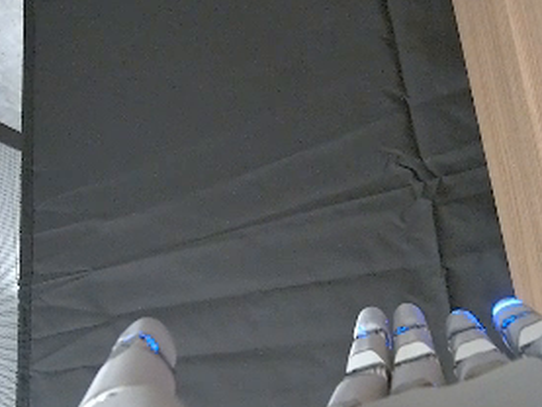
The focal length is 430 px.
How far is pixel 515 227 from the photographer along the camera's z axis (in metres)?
0.418

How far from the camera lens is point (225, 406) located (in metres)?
0.652

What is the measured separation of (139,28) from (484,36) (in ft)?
2.250

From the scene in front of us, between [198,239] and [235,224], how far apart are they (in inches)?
2.88

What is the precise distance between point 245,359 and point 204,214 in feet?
0.781

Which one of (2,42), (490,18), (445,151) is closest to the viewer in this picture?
(490,18)

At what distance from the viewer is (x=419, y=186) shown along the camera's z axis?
2.020 feet

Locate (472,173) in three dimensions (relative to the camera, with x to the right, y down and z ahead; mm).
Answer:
(276, -35, 589)

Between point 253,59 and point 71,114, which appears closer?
point 253,59

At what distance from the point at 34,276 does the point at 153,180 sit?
0.303 meters

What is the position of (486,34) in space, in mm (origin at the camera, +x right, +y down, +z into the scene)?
(209, -146, 435)

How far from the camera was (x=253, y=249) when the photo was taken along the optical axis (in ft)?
2.311

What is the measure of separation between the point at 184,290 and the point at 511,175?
522mm

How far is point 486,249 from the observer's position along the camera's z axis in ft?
1.823

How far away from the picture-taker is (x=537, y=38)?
0.316 meters

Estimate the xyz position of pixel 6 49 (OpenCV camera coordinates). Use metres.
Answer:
(-0.803, -0.416, 1.463)

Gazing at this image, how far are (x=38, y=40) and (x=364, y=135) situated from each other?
2.556 feet

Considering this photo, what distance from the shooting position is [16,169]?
1.774 metres

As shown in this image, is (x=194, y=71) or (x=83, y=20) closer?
(x=194, y=71)

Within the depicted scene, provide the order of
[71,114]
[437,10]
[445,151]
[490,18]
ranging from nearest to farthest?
[490,18]
[445,151]
[437,10]
[71,114]

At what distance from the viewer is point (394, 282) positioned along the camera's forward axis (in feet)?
1.965

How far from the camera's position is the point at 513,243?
43.0 cm
